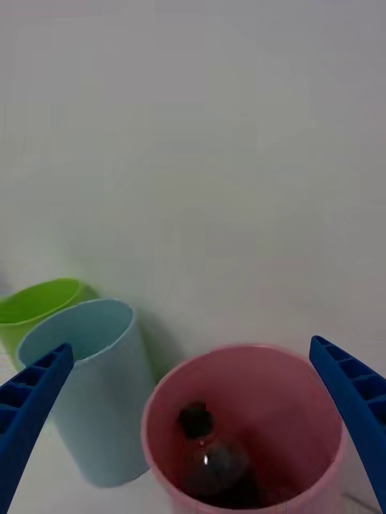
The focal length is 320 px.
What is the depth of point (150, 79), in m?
0.33
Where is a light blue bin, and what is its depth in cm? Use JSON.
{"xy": [95, 386], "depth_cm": 38.6}
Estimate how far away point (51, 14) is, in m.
0.39
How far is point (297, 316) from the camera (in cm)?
32.0
